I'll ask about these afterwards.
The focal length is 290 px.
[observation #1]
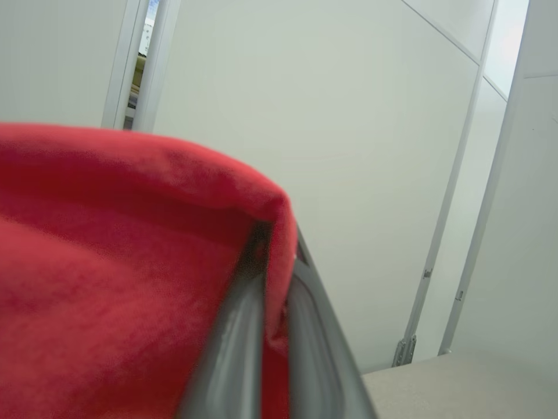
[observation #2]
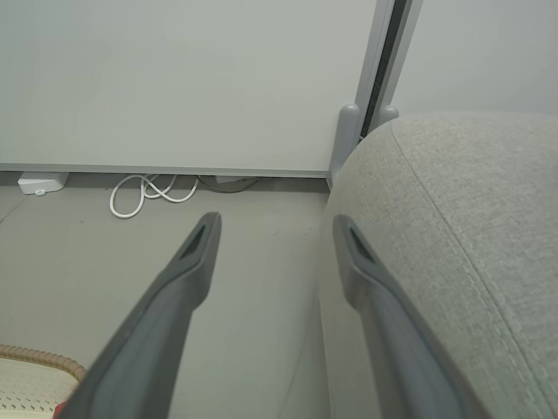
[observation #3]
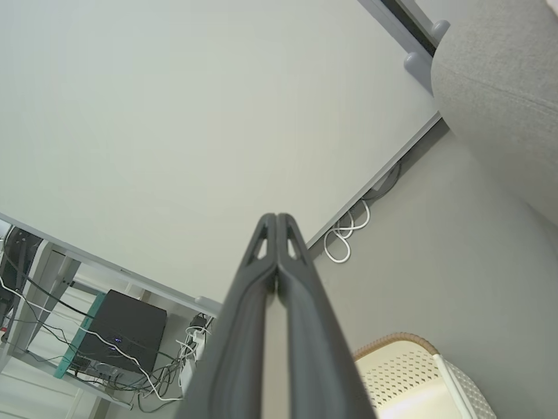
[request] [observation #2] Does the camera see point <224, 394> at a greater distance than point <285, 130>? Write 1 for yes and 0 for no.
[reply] 0
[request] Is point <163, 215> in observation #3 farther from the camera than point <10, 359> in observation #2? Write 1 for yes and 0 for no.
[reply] 1
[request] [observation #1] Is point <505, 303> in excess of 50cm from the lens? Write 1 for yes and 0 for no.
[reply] 1
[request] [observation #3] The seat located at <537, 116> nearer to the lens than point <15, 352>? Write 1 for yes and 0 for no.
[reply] 1
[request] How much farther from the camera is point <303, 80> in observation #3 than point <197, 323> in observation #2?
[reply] 17.5cm.
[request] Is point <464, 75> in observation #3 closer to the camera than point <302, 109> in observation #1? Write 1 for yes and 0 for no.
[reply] 1
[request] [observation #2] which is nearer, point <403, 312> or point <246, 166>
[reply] Point <403, 312>.
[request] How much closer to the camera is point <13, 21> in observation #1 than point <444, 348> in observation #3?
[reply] 12.9cm.
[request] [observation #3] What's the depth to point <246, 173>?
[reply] Approximately 76.1cm.
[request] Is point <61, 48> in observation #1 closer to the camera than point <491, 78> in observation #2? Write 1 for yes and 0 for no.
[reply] 1
